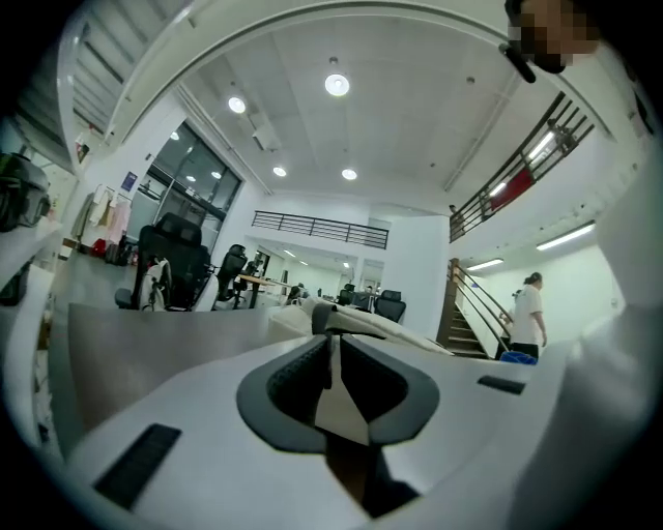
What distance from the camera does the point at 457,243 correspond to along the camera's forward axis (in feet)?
11.781

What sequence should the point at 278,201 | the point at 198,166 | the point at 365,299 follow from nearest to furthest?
the point at 365,299
the point at 198,166
the point at 278,201

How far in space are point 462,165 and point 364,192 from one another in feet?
12.878

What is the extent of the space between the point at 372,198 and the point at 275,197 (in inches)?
176.46

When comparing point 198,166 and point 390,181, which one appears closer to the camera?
point 198,166

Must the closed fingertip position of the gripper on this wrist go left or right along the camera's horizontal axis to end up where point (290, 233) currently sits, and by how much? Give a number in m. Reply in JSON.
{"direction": "left", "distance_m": 1.698}

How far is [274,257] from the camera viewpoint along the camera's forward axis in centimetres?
793.1

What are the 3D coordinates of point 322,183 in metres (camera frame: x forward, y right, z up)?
(6.766, -0.419, 3.455)

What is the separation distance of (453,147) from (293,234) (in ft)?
21.657

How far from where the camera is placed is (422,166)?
473.7 centimetres

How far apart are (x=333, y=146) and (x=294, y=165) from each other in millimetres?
1912

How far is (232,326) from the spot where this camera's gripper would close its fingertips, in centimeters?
47.8

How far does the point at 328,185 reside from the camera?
6788 millimetres

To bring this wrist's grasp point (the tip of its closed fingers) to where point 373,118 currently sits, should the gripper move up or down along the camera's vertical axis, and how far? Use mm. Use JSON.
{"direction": "up", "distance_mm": 4232}

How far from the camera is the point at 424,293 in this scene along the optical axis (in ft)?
5.602

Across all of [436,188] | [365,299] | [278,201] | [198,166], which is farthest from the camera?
[278,201]

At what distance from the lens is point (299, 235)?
20.199ft

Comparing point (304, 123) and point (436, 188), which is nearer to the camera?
point (304, 123)

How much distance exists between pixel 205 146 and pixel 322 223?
207.01 inches

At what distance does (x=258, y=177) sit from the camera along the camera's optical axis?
578.9 centimetres

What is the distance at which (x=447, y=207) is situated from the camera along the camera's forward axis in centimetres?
538.2

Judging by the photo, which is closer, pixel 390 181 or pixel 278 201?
pixel 390 181

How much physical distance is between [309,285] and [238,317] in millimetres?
7478

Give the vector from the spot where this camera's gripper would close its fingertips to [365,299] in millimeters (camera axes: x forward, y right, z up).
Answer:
(2936, 665, -779)

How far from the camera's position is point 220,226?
530.5 cm

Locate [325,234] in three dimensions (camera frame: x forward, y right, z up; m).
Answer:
(6.052, -0.235, 0.949)

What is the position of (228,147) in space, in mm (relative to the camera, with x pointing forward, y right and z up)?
(4267, -3706, 3995)
